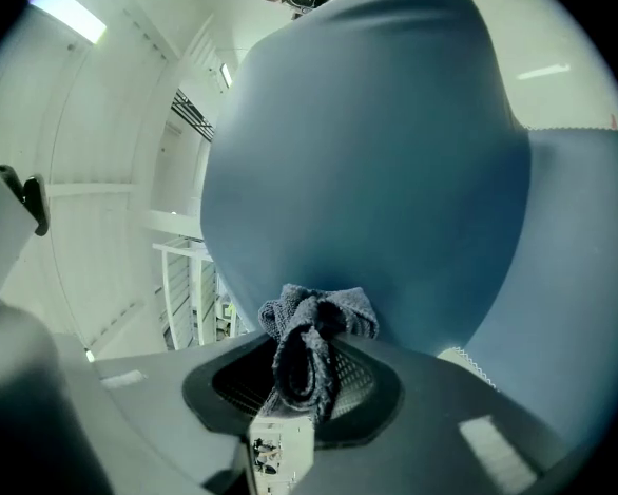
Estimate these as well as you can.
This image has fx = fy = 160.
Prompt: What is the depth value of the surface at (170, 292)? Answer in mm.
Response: 1426 millimetres.

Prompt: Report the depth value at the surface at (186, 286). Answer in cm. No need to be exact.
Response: 186 centimetres.

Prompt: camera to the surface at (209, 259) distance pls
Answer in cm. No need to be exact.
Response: 140 centimetres.

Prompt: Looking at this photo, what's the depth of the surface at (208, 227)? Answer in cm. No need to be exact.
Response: 14 centimetres.

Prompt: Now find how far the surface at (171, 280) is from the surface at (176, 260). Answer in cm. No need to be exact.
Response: 25 centimetres.

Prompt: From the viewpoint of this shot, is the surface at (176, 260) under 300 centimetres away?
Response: Yes.

